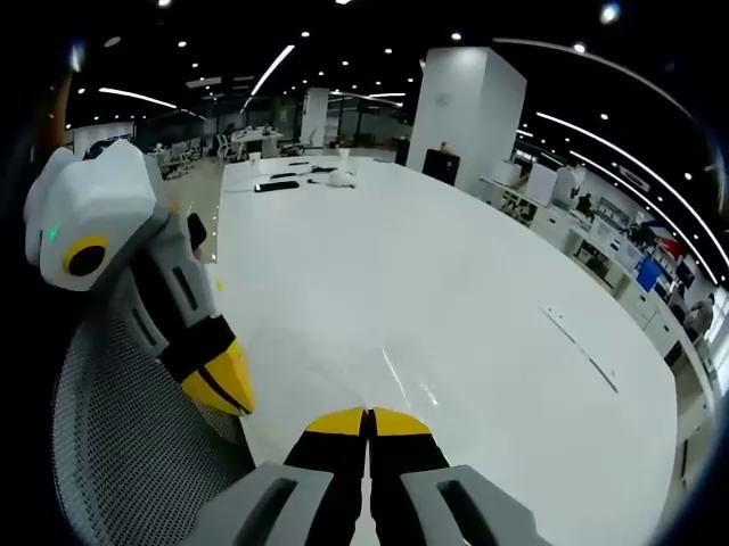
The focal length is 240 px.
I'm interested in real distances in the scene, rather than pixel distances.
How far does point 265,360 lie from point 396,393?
6.30 inches

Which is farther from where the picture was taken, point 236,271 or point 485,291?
point 485,291

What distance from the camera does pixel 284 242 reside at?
0.480 meters

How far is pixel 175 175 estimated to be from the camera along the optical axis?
3454 mm

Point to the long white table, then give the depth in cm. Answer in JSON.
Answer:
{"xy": [456, 296], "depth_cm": 42.1}

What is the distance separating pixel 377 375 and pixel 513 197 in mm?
2665

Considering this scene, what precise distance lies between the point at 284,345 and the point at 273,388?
0.063 meters

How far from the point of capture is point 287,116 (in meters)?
4.461

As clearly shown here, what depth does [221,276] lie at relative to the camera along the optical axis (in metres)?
0.368

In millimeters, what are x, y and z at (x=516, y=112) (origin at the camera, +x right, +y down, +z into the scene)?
(1819, -2147, 1862)

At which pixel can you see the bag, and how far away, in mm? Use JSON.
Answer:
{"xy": [399, 381], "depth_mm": 271}

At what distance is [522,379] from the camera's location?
0.286 m

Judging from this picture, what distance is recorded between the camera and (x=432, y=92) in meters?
2.019

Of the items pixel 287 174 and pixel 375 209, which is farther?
pixel 287 174

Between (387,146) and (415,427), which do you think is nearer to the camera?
(415,427)

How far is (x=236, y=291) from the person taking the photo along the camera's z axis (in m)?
0.346

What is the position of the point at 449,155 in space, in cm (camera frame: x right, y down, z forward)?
(87.5, -140.8, 212.3)

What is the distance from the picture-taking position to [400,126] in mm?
4338

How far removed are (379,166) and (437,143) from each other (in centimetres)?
144.4
